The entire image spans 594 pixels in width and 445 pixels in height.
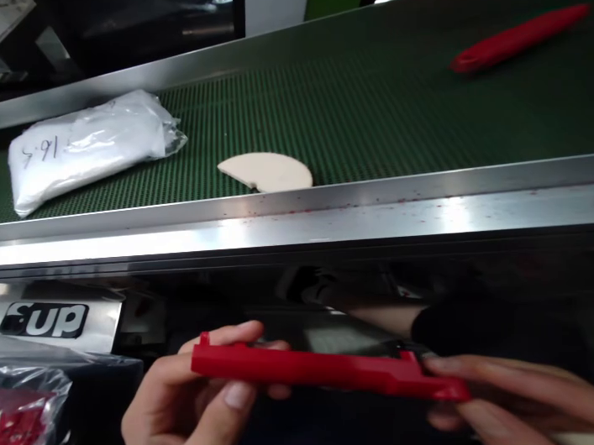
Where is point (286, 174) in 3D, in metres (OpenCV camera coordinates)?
(-0.011, -0.057, 0.251)

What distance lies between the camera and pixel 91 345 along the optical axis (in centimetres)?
37.5

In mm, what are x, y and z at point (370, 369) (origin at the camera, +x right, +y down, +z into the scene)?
(33, 90, 132)

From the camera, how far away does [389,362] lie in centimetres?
13.6

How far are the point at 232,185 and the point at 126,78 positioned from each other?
29.4cm

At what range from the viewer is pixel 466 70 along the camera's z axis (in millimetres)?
312

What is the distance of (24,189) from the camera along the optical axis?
0.780 ft

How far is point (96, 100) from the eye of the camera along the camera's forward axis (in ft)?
1.13

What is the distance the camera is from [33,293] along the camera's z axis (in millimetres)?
392

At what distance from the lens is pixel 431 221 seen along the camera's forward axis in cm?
23.3

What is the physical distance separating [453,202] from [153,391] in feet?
0.84

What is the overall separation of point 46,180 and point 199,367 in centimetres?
30.9

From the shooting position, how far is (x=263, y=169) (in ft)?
0.84

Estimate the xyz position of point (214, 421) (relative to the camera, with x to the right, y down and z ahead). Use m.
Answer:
(-0.037, 0.126, 0.113)

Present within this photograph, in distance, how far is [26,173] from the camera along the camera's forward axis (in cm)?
24.7
